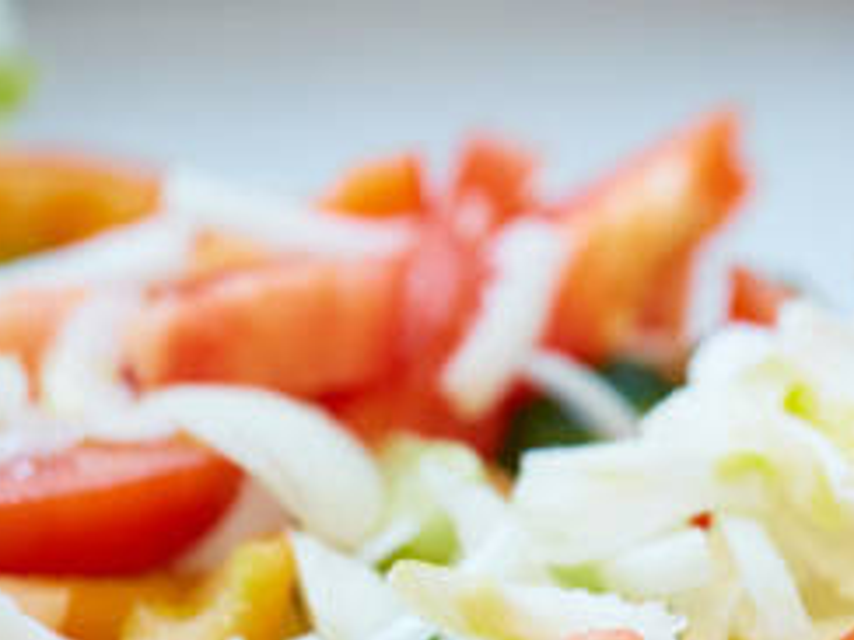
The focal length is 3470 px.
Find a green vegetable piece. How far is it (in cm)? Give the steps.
Location: (565, 421)
Edge pixels: (502, 452), (663, 372)
Apparent size = sqrt((663 - 502)^2 + (452 - 372)^2) = 180 px
Actual size: about 2.8 cm
Depth = focal length * actual size / apparent size = 3470 * 2.8 / 180 = 54.0 cm
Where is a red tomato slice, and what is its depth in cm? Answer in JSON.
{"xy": [22, 512], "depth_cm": 47.6}
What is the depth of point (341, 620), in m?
0.467
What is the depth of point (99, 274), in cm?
54.5
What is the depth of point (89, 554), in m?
0.484
